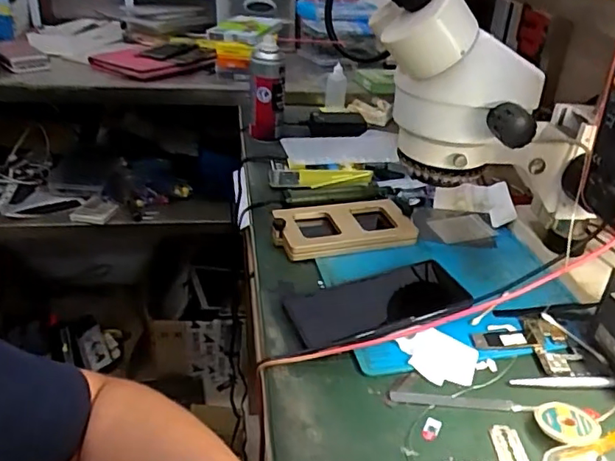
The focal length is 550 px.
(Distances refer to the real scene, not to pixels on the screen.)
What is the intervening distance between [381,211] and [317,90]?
41.3cm

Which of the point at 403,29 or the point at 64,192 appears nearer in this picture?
the point at 403,29

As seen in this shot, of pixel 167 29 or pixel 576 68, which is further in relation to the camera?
pixel 167 29

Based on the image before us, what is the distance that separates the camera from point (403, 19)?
1.460 feet

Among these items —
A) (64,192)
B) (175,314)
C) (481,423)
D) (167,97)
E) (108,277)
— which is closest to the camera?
(481,423)

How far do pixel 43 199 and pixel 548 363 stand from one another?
1.006m

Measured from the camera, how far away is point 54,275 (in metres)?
1.687

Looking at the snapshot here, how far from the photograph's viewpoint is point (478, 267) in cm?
63.4

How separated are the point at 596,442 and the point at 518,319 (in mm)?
146

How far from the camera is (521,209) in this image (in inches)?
26.95

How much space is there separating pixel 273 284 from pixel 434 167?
0.195m

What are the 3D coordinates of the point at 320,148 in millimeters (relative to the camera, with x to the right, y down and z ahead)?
(19, -116, 777)

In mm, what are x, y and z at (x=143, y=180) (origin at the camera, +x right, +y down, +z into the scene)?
(-340, -106, 1170)

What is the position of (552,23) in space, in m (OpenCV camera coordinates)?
(0.416, -0.353, 0.909)

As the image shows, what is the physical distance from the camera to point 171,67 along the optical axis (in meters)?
1.032

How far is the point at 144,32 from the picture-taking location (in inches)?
48.02

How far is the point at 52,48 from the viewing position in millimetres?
1077

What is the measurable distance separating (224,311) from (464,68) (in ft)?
3.566

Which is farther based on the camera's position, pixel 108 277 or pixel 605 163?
pixel 108 277

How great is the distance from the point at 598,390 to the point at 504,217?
283mm

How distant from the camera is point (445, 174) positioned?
1.674 ft

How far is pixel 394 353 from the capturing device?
18.51 inches

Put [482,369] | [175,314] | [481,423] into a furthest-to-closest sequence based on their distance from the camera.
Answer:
[175,314] → [482,369] → [481,423]
